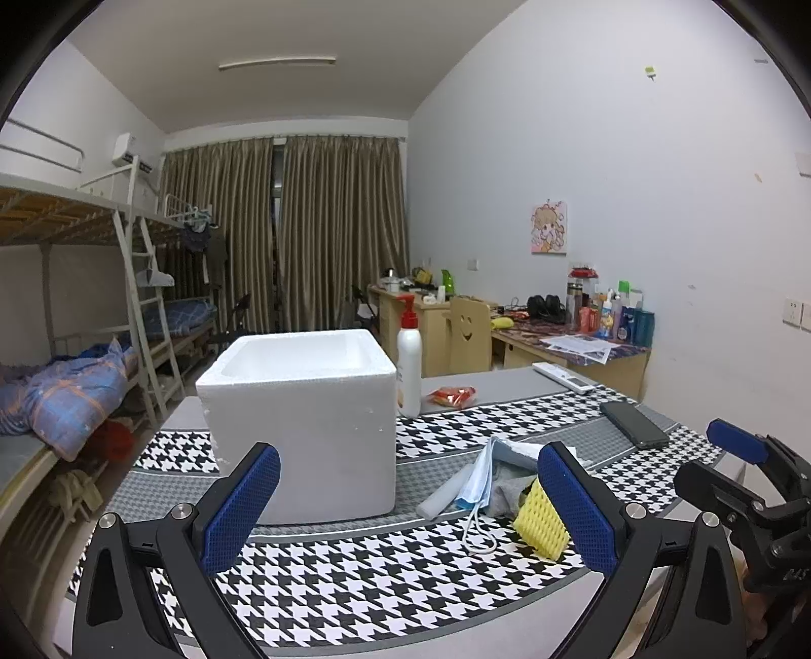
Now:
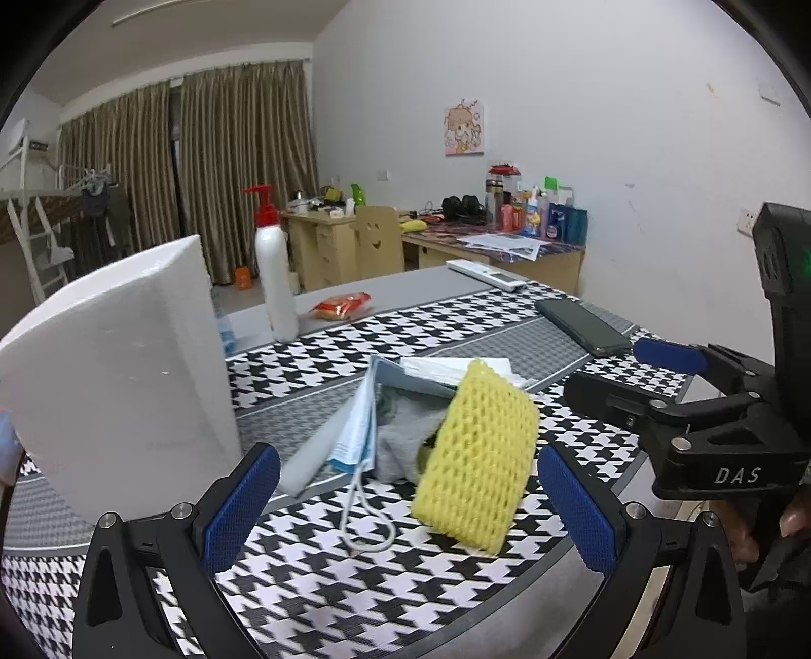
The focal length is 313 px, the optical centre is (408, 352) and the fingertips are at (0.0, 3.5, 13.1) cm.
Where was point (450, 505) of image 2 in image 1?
[536, 523]
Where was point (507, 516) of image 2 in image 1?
[565, 537]
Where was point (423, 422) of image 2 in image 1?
[521, 480]
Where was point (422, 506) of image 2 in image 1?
[521, 522]
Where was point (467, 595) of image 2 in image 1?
[536, 582]
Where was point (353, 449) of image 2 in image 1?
[474, 493]
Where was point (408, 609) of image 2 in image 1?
[501, 586]
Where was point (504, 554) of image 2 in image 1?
[560, 562]
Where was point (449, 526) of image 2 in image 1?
[534, 535]
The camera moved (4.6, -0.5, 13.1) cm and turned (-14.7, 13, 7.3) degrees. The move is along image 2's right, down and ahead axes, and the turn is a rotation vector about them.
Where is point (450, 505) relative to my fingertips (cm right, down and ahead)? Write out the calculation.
Match in image 1: (536, 523)
Lens distortion: too large to triangulate
Depth by eye ≈ 14.0 cm
Right of the camera ≈ 2.1 cm
Down from the camera ≈ 7.5 cm
From the fingertips = (right, down, depth) - fingertips = (2.1, 7.5, 14.0) - (0.0, 3.5, 13.1) = (2.1, 4.0, 0.9) cm
Between the fingers? no
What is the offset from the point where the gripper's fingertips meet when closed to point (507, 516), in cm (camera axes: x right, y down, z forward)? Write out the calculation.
Match in image 1: (565, 537)
Lens distortion: too large to triangulate
Depth by eye ≈ 15.1 cm
Right of the camera ≈ 5.5 cm
Down from the camera ≈ 9.1 cm
From the fingertips = (right, down, depth) - fingertips = (5.5, 9.1, 15.1) - (0.0, 3.5, 13.1) = (5.5, 5.6, 2.0) cm
Between the fingers? no
